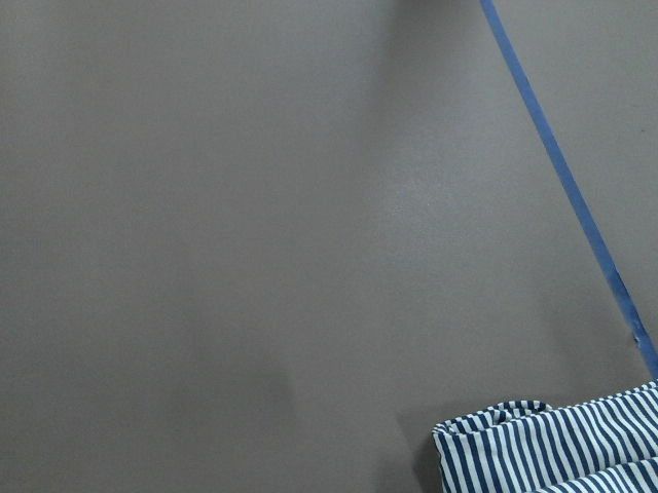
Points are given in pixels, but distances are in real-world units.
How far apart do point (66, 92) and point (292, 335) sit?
21.3 cm

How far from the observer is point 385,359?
0.861 ft

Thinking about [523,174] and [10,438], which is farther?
[523,174]

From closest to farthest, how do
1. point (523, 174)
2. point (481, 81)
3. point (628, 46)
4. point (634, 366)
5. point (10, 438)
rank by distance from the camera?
point (10, 438), point (634, 366), point (523, 174), point (481, 81), point (628, 46)

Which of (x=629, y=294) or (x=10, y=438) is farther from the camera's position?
(x=629, y=294)

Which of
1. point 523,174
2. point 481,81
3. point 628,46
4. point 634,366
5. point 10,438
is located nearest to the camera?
point 10,438

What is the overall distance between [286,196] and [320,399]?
120mm

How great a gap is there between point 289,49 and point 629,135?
0.247 m

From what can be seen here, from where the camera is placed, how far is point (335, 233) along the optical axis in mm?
286

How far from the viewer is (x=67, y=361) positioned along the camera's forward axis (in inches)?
9.75

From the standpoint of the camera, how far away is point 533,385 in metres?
0.266

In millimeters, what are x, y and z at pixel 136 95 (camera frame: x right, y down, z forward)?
(-125, -100, 309)

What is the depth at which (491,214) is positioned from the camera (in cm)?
30.1

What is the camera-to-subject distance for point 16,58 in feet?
1.016

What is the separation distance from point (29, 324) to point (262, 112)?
184 mm

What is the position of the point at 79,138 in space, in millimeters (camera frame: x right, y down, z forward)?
(-154, -68, 294)

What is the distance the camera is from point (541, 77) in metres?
0.346

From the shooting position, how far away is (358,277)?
27.7 centimetres

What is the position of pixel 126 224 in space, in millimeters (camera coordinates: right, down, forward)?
(-117, -14, 277)

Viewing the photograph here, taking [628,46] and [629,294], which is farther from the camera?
[628,46]

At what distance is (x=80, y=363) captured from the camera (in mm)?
248

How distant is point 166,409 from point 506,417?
0.177 metres

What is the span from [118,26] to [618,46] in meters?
0.369
